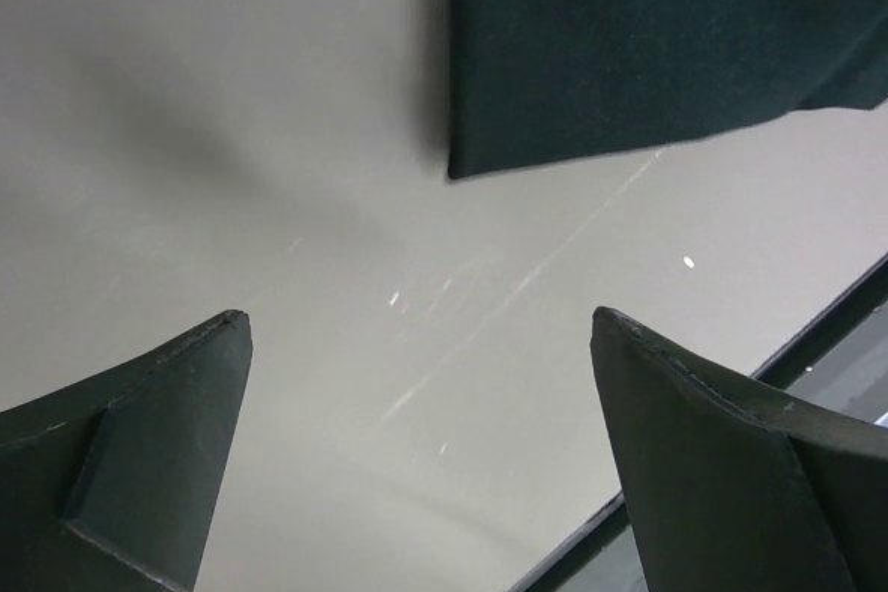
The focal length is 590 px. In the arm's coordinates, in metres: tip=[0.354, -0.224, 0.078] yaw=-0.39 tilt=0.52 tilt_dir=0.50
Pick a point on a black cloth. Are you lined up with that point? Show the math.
Black cloth: pixel (625, 18)
Where the gripper would land: (360, 228)
Gap right in the picture ≈ 0.077 m
Gap up in the picture ≈ 0.065 m
Picture right, in the arm's axes = (cos(yaw), sin(yaw)) = (cos(-0.39), sin(-0.39)) = (0.925, -0.380)
Picture up, in the arm's axes = (-sin(yaw), cos(yaw)) = (0.380, 0.925)
Move = gap right × picture right + gap up × picture up = 0.077 × (0.925, -0.380) + 0.065 × (0.380, 0.925) = (0.096, 0.031) m
Goal = tip + move = (0.354, -0.224) + (0.096, 0.031) = (0.450, -0.193) m
Distance to move = √(0.096² + 0.031²) = 0.101 m
Lined up (within 0.02 m)? 0.101 ≥ 0.02, so no
